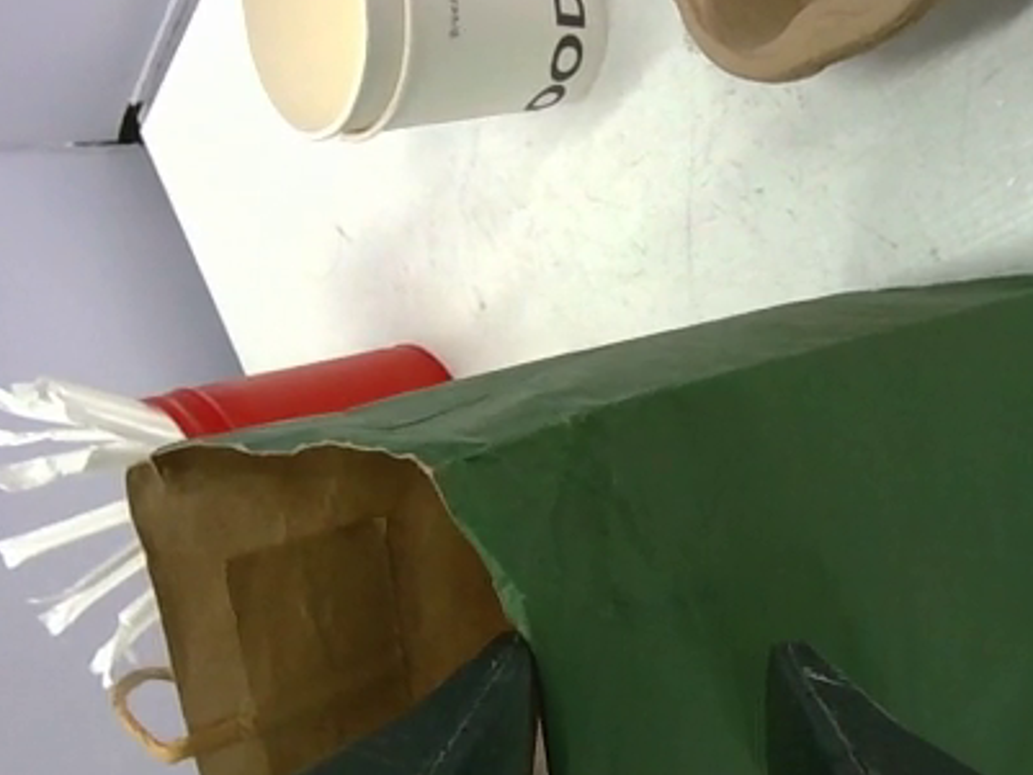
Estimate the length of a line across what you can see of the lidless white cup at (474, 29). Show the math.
Physical span ≈ 14.3 cm
Edges: (246, 29), (606, 29)
Span in pixels = 606 - 246 = 360 px
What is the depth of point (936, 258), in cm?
36.0
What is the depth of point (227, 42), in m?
0.641
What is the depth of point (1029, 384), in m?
0.260
